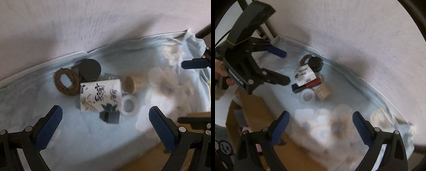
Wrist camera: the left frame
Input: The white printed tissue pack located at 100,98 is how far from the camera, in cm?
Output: Estimated at 15.4 centimetres.
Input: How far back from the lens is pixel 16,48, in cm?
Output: Roughly 9.2 centimetres from the viewpoint.
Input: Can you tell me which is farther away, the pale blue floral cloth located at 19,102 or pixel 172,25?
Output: That's pixel 172,25.
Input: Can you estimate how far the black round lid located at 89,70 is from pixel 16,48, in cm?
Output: My estimate is 11.2 centimetres.
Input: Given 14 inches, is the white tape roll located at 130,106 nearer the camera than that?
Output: yes
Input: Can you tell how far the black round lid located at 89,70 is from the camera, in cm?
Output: The depth is 16.1 centimetres.
